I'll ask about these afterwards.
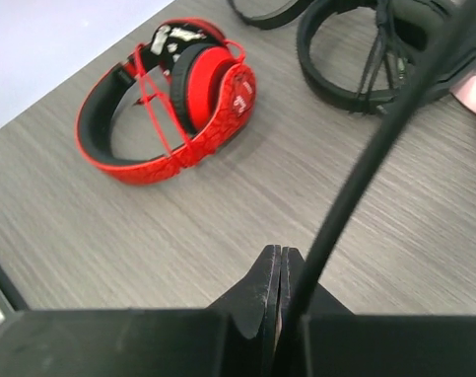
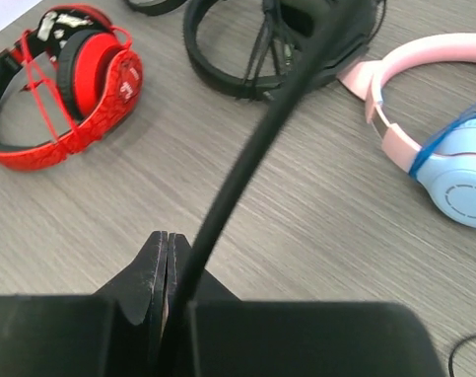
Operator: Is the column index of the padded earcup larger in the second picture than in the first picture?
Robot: no
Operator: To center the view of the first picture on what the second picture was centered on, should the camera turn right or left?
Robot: right
